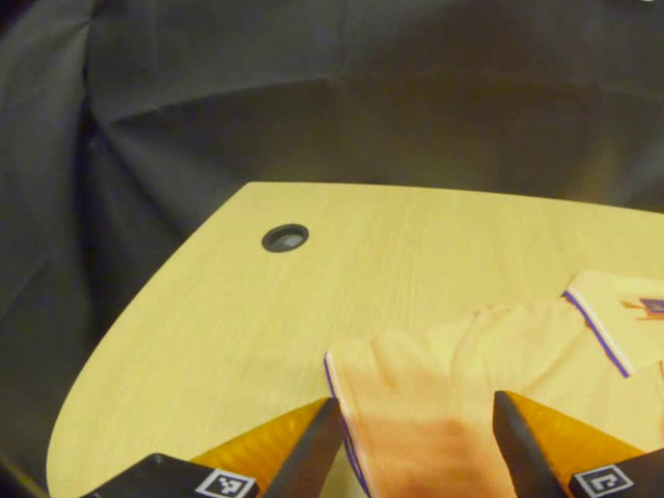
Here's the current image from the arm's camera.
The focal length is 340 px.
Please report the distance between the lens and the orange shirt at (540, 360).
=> 197 mm
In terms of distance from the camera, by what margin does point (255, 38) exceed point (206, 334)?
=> 95 mm
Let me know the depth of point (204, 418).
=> 206 mm
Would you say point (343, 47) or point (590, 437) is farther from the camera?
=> point (343, 47)
